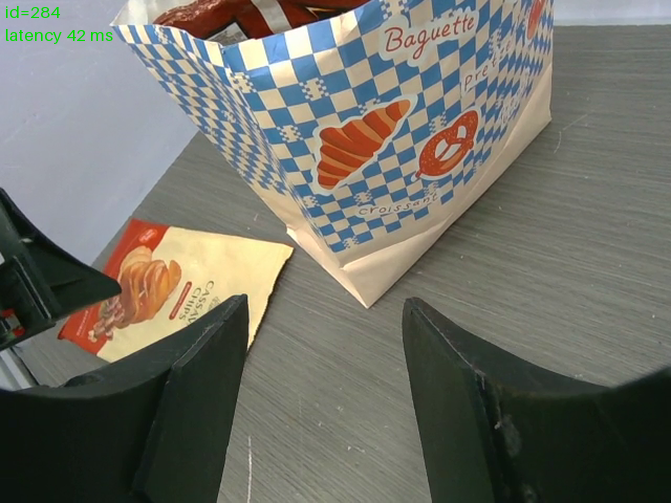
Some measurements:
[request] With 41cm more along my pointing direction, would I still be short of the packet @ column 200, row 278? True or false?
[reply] False.
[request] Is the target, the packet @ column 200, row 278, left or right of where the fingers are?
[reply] left
